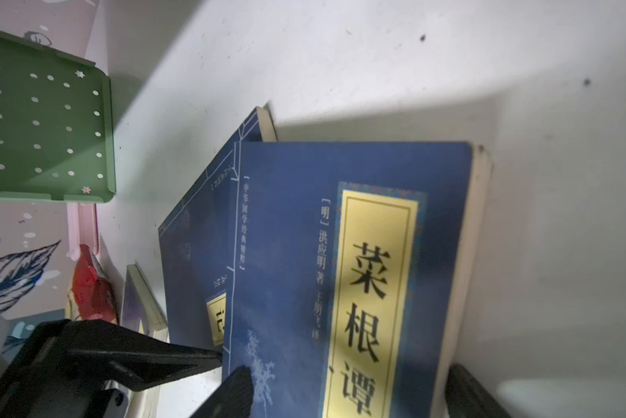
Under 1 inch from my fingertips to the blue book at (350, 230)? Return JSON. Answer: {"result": false}
